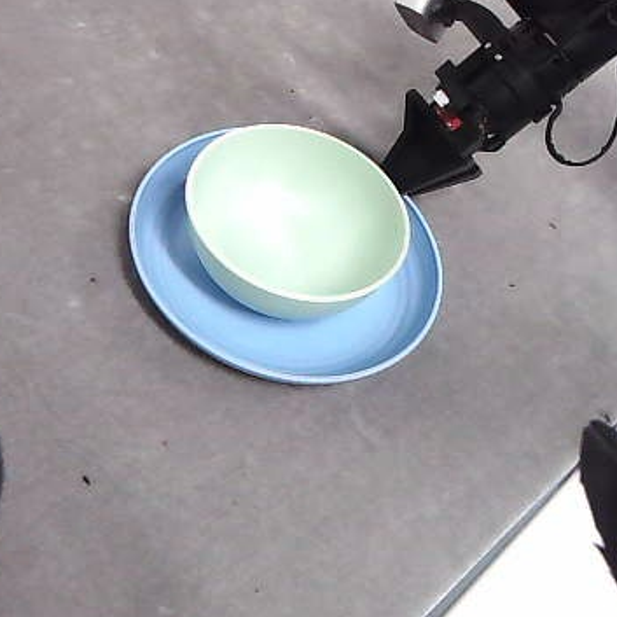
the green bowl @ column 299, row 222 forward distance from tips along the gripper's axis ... 15 inches
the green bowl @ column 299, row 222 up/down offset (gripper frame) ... down by 4 inches
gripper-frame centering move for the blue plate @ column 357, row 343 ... right by 1 inch / down by 6 inches
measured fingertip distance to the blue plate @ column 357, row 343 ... 14 inches
